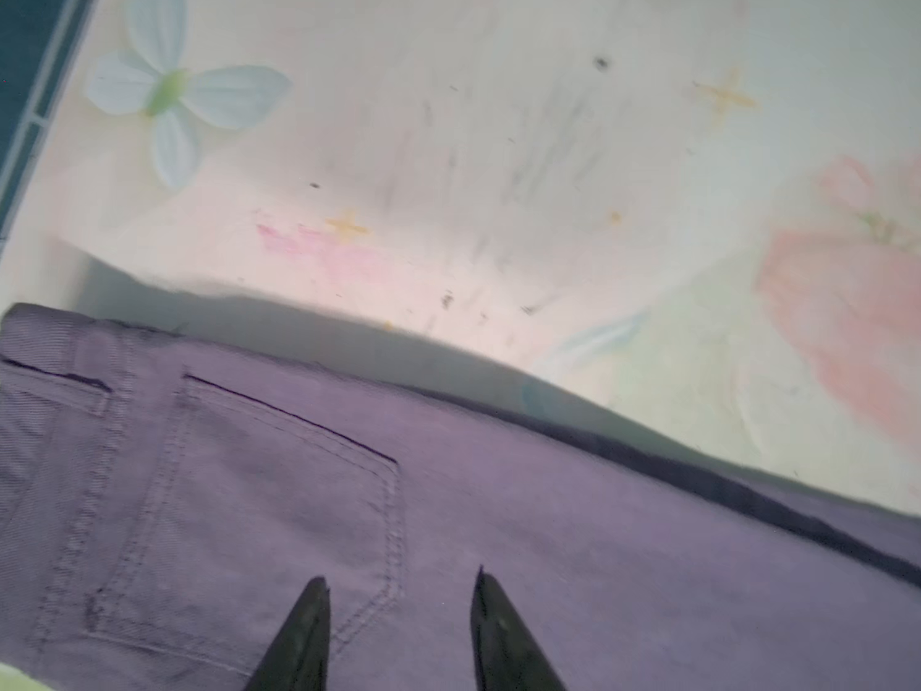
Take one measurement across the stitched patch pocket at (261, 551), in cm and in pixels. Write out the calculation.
Physical size: about 13.8 cm
Opposite edges: (143, 504), (389, 603)
Size in pixels = sqrt((389 - 143)^2 + (603 - 504)^2) = 265 px
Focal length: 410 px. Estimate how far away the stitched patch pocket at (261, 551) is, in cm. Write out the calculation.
Distance from the camera = focal length * physical size / size in pixels = 410 * 13.8 / 265 = 21.4 cm
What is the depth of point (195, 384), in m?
0.213
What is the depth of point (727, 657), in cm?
20.4
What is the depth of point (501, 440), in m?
0.203
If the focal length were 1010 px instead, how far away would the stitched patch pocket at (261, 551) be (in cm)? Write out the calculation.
Distance from the camera = focal length * physical size / size in pixels = 1010 * 13.8 / 265 = 52.6 cm
